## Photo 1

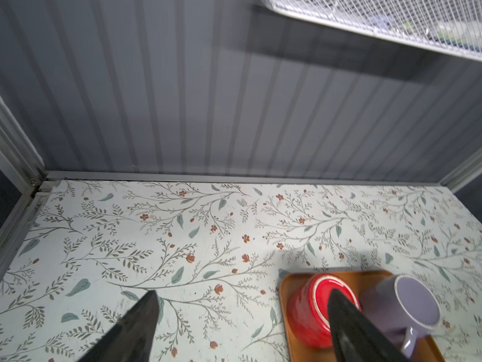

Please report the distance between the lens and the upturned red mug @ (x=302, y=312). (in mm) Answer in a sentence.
The range from the camera to the upturned red mug @ (x=302, y=312) is 309 millimeters.
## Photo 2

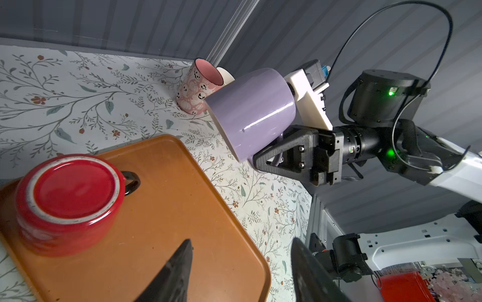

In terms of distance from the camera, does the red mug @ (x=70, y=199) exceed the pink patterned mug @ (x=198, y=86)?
No.
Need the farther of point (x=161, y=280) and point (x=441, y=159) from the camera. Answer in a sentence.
Of point (x=161, y=280) and point (x=441, y=159), the more distant from the viewpoint is point (x=441, y=159).
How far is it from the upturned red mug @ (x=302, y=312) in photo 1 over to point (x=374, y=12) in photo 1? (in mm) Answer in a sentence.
Point (x=374, y=12) in photo 1 lies at a distance from the upturned red mug @ (x=302, y=312) in photo 1 of about 394 millimeters.
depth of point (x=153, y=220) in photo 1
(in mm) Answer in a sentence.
Seen from the camera, point (x=153, y=220) in photo 1 lies at a depth of 425 millimeters.
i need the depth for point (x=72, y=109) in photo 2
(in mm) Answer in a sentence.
In camera coordinates, point (x=72, y=109) in photo 2 has a depth of 289 millimeters.
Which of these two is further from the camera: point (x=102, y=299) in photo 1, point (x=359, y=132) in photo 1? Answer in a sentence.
Of point (x=102, y=299) in photo 1 and point (x=359, y=132) in photo 1, the camera is farther from point (x=359, y=132) in photo 1.
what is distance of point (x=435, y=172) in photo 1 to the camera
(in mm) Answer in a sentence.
Relative to the camera, point (x=435, y=172) in photo 1 sits at a depth of 677 millimeters.
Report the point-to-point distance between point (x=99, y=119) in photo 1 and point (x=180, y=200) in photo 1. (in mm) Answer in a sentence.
In the real scene, point (x=99, y=119) in photo 1 and point (x=180, y=200) in photo 1 are separated by 216 millimeters, point to point.
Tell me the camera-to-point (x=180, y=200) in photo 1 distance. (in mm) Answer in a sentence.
Along the camera's viewing axis, point (x=180, y=200) in photo 1 is 468 millimeters out.
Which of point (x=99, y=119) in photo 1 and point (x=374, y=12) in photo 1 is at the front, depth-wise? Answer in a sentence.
In the comparison between point (x=99, y=119) in photo 1 and point (x=374, y=12) in photo 1, the closer to the camera is point (x=374, y=12) in photo 1.
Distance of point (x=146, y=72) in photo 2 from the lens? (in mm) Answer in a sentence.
Point (x=146, y=72) in photo 2 lies at roughly 454 millimeters from the camera.
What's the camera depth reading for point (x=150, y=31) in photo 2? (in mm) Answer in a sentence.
The estimated depth of point (x=150, y=31) in photo 2 from the camera is 469 millimeters.
